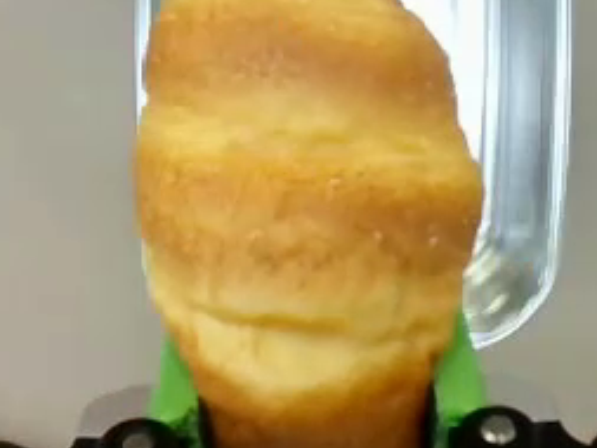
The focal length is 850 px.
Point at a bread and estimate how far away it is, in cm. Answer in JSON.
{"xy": [307, 170], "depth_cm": 11.2}
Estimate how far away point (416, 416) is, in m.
0.12
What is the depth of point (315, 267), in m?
0.11
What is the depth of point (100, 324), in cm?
31.5
